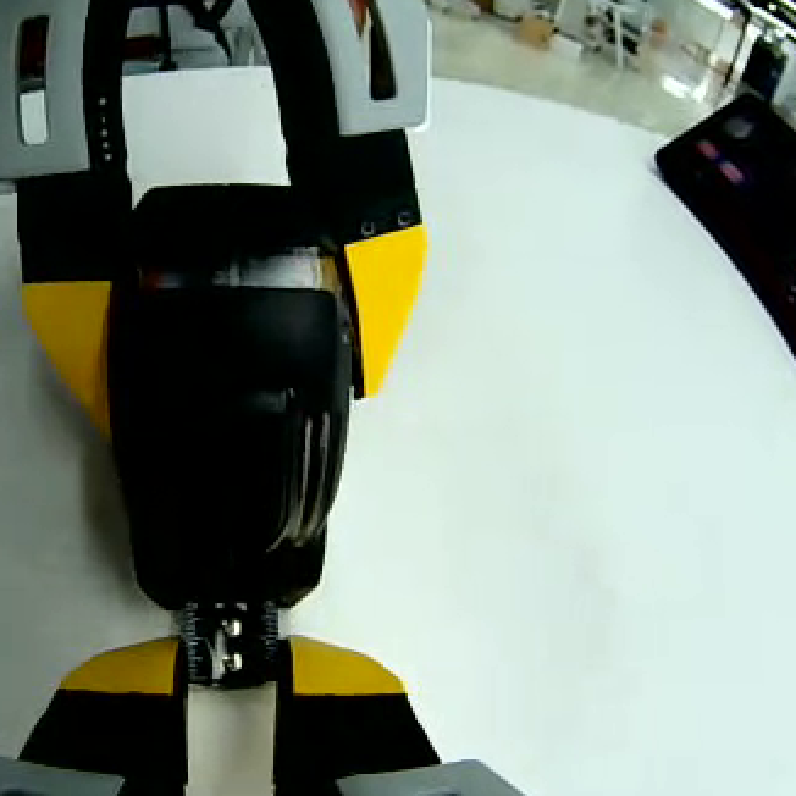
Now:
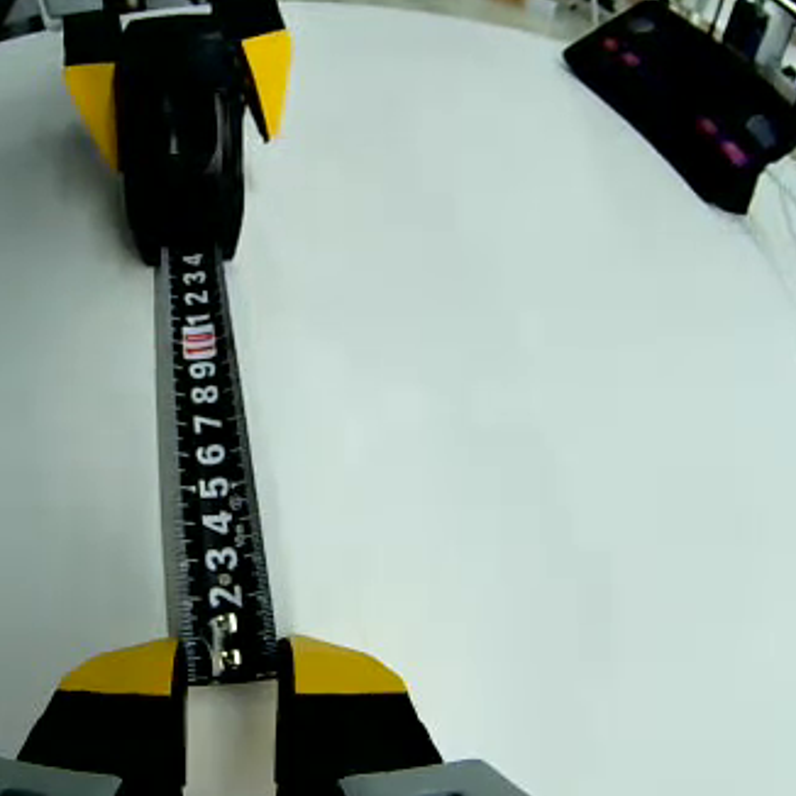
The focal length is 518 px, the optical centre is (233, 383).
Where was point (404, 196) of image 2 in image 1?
[520, 451]
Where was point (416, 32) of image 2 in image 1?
[496, 124]
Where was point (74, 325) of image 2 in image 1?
hidden
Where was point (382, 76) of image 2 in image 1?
[472, 204]
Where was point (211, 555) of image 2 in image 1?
out of view
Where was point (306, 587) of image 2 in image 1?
out of view
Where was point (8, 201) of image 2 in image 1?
out of view
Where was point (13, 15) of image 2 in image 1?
hidden
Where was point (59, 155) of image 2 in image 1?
hidden
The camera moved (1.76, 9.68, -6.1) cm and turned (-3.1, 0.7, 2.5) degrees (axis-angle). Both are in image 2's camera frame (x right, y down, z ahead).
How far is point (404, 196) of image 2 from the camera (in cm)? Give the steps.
Same point in image 1: (520, 451)
Lens distortion: too large to triangulate
Depth by eye ≈ 21.9 cm
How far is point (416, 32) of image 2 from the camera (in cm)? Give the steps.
Same point in image 1: (496, 124)
Lens distortion: too large to triangulate
Depth by eye ≈ 36.2 cm
